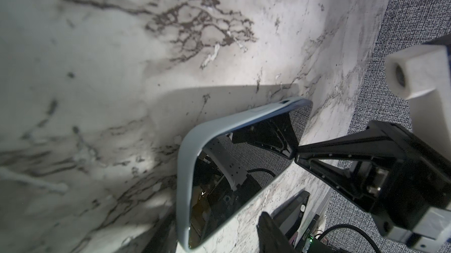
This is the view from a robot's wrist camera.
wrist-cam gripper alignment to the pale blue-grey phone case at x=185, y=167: left 1 centimetre; up 4 centimetres
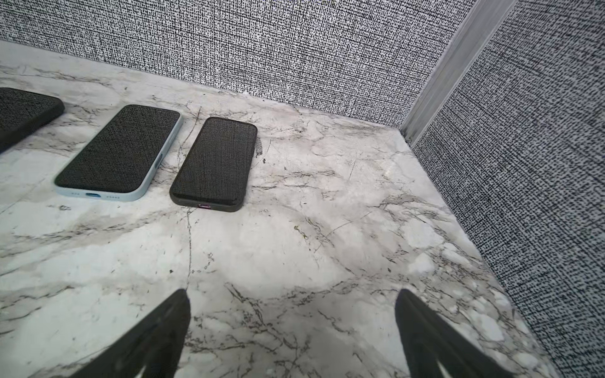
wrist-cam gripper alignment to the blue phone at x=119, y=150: left 19 centimetres; up 1 centimetre
